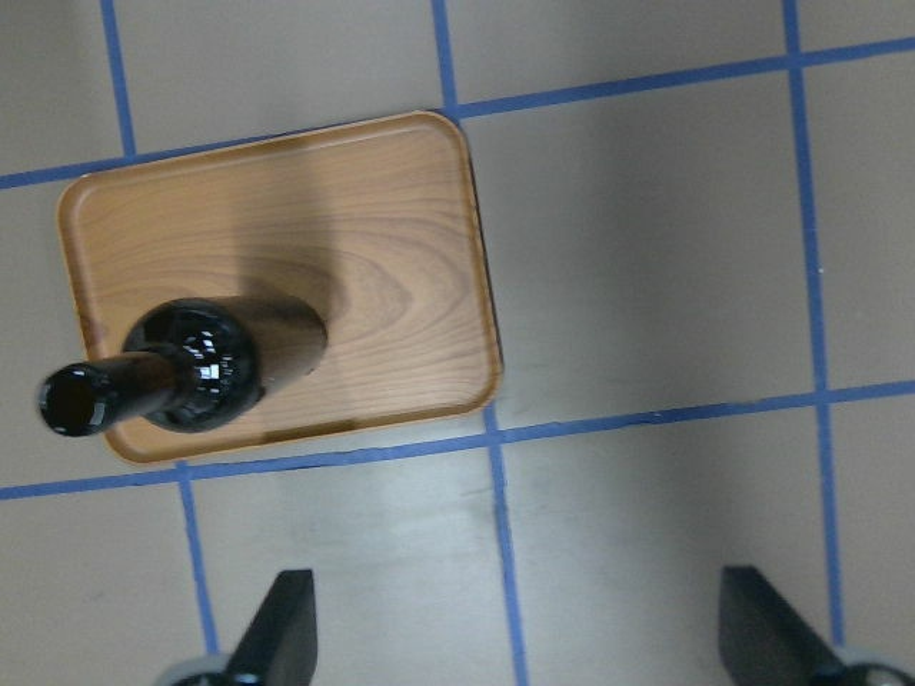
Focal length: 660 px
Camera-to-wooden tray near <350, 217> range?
488 mm

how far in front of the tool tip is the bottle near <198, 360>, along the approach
163 mm

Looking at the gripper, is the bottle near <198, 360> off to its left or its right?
Left

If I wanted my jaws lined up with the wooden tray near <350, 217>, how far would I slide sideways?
94 mm left

